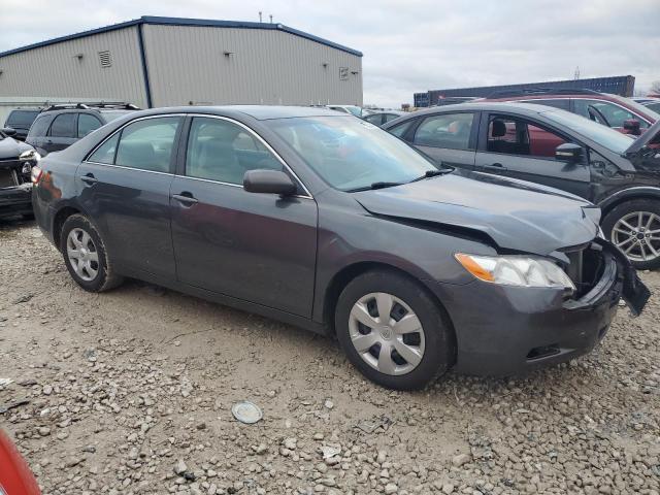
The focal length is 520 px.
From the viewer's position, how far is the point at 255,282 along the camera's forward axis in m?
3.34

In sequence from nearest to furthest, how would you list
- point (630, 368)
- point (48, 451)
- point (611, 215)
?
point (48, 451)
point (630, 368)
point (611, 215)

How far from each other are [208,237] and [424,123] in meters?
3.43

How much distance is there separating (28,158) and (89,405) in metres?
5.33

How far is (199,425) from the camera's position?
2.73 m

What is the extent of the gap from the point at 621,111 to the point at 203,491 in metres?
8.20

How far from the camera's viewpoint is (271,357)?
3.42m

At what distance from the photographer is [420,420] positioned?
9.08 feet

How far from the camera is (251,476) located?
94.2 inches

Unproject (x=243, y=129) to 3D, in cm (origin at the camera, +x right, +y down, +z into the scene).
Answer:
(-57, -78, 347)

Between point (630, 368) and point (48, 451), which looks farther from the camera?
point (630, 368)

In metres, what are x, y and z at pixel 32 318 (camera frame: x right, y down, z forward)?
(-2.30, 0.55, 4.05)

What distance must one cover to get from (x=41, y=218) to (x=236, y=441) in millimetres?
3171

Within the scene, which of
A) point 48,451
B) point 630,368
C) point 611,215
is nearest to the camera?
point 48,451

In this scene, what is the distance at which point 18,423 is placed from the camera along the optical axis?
9.02ft

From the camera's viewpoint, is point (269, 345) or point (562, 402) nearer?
point (562, 402)

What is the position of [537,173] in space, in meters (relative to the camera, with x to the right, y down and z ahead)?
(2.06, -0.73, 5.20)

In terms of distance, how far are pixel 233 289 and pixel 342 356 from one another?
2.77ft

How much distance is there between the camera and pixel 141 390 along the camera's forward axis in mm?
3039

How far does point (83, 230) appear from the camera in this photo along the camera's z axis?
14.2 ft

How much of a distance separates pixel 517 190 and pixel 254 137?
1.74 meters

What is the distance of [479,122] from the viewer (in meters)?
5.56

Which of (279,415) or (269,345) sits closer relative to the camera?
(279,415)
